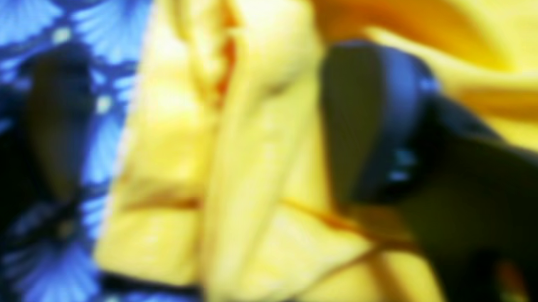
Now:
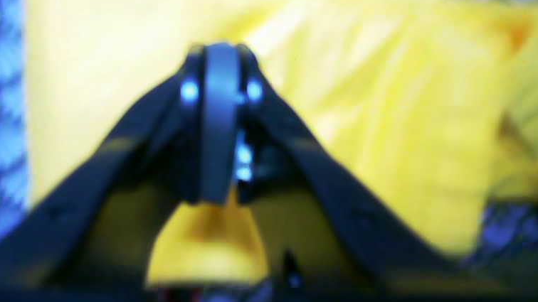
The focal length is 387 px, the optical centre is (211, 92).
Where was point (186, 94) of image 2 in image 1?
moved
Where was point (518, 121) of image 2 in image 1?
out of view
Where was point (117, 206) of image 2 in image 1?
on the gripper
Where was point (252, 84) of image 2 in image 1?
moved
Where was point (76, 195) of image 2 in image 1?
on the gripper
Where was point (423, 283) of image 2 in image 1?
on the gripper
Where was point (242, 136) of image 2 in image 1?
moved
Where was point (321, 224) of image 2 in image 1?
on the gripper
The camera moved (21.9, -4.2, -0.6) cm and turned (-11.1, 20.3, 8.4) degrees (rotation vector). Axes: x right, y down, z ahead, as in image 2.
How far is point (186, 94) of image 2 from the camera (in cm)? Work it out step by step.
In image 1: it moved, so can't triangulate
Depth by eye: about 9.6 cm
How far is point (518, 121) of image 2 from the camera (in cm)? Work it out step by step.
In image 1: out of view, so can't triangulate
Depth by eye: about 20.9 cm
